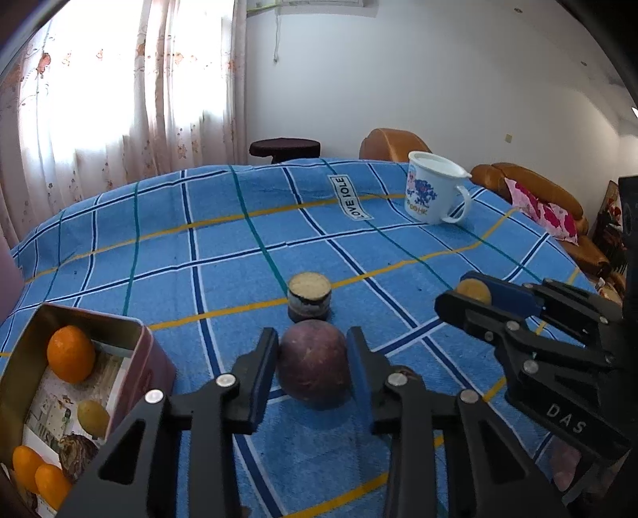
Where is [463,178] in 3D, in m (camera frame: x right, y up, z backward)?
(0.223, 0.139, -0.289)

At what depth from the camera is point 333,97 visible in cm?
187.8

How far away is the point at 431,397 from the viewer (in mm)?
70

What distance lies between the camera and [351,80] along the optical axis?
1746mm

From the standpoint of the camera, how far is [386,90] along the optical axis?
1.755 m

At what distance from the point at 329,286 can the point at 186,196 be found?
24.6 cm

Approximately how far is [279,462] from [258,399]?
0.070 metres

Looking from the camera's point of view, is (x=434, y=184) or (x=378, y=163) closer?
(x=434, y=184)

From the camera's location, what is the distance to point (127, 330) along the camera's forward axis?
0.124 m

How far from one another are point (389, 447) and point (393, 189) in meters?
0.384

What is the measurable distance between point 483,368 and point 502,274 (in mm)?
175

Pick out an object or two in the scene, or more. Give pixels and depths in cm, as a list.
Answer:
- purple fruit (312, 365): 10.9 cm

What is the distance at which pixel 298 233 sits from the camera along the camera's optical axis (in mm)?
293

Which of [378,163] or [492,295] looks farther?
[378,163]

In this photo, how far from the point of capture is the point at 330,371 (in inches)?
4.39

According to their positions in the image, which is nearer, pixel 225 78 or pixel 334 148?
pixel 225 78

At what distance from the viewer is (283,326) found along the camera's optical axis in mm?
184

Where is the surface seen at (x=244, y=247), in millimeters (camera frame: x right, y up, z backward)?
(-76, 28, -264)
